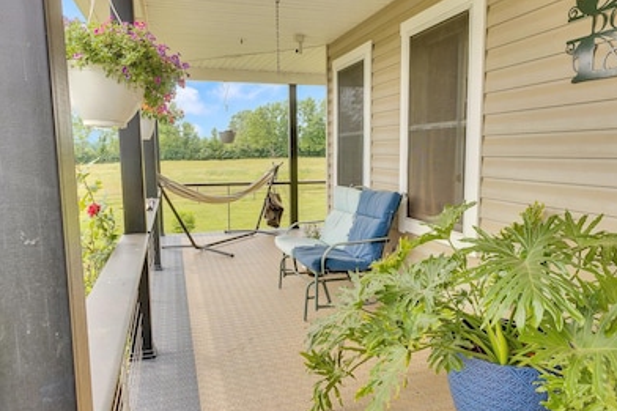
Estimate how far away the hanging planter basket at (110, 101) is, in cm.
146.7
